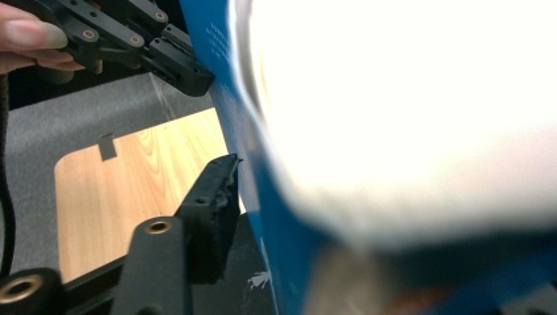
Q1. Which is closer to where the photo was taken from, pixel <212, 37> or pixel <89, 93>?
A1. Pixel <212, 37> is nearer the lens.

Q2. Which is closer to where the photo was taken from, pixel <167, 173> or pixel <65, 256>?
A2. Pixel <65, 256> is nearer the lens.

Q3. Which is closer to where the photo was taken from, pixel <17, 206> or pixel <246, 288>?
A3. Pixel <246, 288> is nearer the lens.

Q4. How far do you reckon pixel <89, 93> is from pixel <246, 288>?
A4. About 156.5 cm.

